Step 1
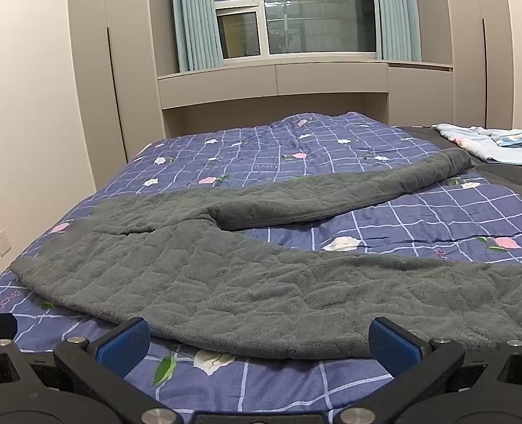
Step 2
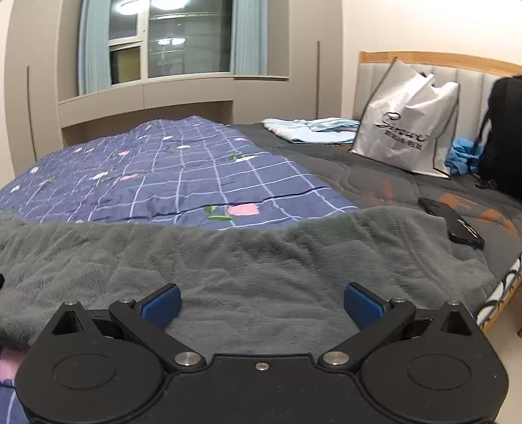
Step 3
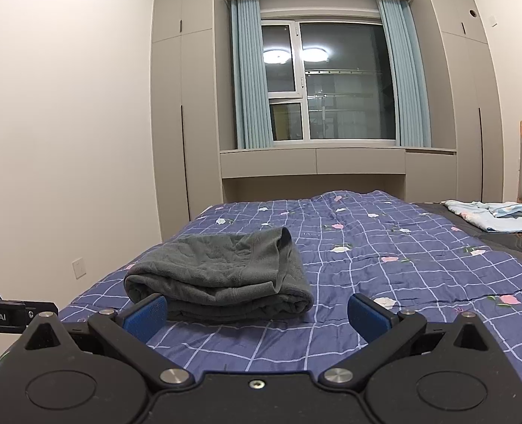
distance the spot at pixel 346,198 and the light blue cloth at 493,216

~29.1 inches

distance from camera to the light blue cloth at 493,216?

~36.4 inches

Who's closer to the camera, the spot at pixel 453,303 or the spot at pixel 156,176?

The spot at pixel 453,303

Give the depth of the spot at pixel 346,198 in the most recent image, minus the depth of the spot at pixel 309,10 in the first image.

-41.5 inches

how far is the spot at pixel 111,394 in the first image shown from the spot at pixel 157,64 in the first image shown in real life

~83.3 inches

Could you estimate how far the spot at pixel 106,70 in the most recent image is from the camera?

~55.2 inches

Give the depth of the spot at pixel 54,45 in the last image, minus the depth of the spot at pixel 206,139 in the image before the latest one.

6.9 inches

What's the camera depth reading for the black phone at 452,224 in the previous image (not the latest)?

~12.7 inches

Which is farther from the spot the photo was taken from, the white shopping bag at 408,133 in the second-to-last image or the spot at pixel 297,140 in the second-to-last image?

The spot at pixel 297,140 in the second-to-last image

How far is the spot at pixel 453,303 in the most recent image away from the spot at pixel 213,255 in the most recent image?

~16.0 inches

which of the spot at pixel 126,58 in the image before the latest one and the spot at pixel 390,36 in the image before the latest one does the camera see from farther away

The spot at pixel 126,58 in the image before the latest one

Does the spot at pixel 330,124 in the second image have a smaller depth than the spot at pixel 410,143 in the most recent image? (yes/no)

Yes

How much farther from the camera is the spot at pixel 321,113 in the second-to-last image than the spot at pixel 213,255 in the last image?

63.3 inches

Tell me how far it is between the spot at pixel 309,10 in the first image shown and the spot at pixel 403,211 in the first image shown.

~96.7 inches

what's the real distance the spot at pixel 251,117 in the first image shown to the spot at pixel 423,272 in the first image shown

~75.1 inches

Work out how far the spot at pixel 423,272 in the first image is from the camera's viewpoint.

~13.2 inches

